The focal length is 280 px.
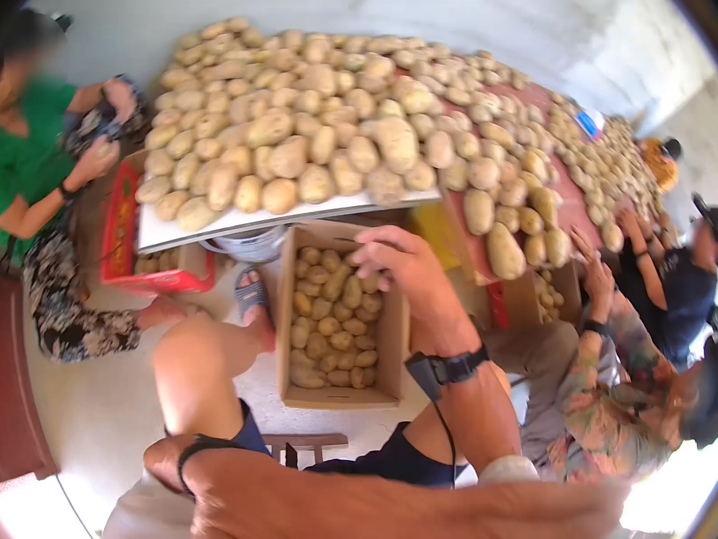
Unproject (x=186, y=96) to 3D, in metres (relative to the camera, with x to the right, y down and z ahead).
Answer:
(-0.372, -0.382, 0.423)

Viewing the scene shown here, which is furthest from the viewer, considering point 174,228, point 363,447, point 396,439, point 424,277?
point 363,447

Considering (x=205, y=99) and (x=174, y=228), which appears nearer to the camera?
(x=174, y=228)

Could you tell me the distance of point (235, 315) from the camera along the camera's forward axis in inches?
28.77

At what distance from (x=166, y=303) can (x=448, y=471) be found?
80.3 cm

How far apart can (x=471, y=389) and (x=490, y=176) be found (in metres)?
0.38

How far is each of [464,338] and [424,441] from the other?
0.21 m

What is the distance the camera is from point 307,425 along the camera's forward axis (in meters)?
0.72

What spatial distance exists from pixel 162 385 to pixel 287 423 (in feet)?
1.82

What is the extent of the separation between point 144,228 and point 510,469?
68.1cm

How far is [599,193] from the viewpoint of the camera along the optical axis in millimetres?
634

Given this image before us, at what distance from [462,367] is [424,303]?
0.306ft

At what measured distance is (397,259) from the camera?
0.33 metres

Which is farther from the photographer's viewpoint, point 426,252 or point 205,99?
point 205,99

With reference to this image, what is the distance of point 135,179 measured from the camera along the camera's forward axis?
588 mm

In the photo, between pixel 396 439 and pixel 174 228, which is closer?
pixel 174 228

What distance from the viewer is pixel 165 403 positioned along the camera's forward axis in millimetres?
252

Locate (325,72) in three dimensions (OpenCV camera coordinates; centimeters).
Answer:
(-6.3, -38.9, 43.9)

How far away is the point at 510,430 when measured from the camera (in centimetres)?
27.8

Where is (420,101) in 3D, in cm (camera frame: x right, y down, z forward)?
(12.8, -34.3, 48.0)

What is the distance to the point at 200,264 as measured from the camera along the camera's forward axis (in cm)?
61.3

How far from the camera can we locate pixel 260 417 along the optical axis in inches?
27.01

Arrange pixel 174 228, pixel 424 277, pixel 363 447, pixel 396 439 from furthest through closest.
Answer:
pixel 363 447, pixel 396 439, pixel 174 228, pixel 424 277
